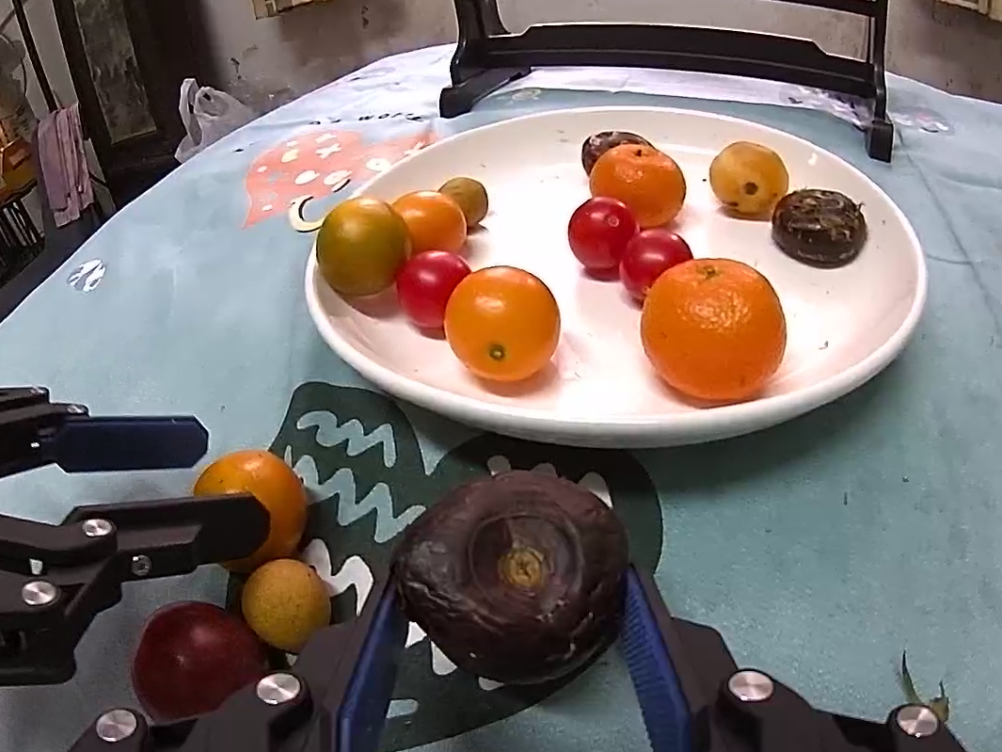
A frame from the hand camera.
(1) After rotating the frame by 180°, which direction from the small yellow fruit at (287, 600), left or right, would you look to find the dark wrinkled fruit at (512, 570)?
Solution: left
(2) If rows were numbered upward starting from the bottom edge, which of the red tomato at (428, 281) or the small yellow fruit at (287, 600) would be in a lower-numbered row?
Solution: the small yellow fruit
(3) Scanning this image right to left, as in Arabic, would you reach the white plate at (851, 319) before or after the centre?
Solution: before
(4) For someone behind the camera facing the same way, is the small yellow fruit at (287, 600) on their left-hand side?
Solution: yes
